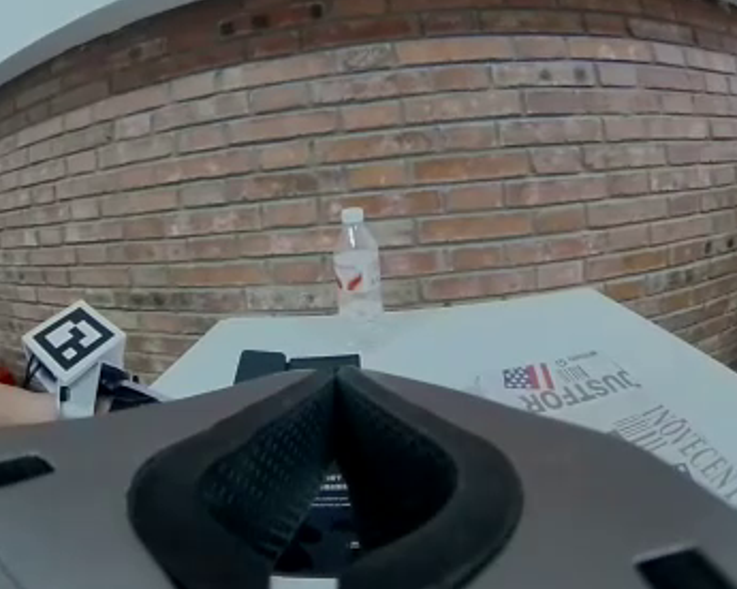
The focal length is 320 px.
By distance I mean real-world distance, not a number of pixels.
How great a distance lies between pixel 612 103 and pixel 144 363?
1278mm

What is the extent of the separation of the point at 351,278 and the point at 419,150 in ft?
0.954

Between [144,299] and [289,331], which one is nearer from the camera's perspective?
[289,331]

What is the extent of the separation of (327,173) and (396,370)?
1.234ft

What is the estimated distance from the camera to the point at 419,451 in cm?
7.9

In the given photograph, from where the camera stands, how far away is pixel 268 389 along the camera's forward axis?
101 mm

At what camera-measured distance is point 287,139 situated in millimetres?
566

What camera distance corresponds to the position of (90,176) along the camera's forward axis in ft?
1.948

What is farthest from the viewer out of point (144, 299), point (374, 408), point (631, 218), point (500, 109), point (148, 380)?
point (148, 380)

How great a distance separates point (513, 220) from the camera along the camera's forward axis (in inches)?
24.13

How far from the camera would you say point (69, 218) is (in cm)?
63.4

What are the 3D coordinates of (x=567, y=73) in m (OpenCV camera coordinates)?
(0.422, -0.420, 0.508)

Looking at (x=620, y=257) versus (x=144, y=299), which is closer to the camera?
(x=620, y=257)

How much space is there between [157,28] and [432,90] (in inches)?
25.24

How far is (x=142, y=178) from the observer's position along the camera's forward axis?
59.6 centimetres

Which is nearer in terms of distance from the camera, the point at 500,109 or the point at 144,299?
the point at 500,109

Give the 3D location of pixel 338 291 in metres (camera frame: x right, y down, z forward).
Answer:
(-0.046, -0.004, 0.505)

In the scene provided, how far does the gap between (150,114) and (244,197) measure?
1.003 feet

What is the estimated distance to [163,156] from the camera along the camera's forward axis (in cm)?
57.9

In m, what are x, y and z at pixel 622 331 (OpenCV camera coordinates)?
(0.415, 0.080, 0.479)

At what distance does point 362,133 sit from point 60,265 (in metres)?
0.893

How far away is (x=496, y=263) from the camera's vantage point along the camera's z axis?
642mm

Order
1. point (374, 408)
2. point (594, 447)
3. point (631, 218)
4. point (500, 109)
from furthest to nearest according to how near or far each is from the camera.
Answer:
point (631, 218) → point (500, 109) → point (374, 408) → point (594, 447)
